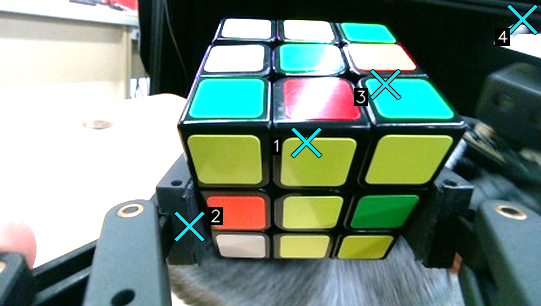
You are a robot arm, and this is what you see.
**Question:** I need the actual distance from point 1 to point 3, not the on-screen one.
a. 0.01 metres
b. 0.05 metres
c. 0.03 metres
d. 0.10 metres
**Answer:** c

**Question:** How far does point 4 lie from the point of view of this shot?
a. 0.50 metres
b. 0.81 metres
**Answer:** b

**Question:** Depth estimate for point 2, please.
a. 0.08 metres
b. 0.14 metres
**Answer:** a

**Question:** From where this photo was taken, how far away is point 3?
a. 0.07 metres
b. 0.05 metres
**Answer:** a

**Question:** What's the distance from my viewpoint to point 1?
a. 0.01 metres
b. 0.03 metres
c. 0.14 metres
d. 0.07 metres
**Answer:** d

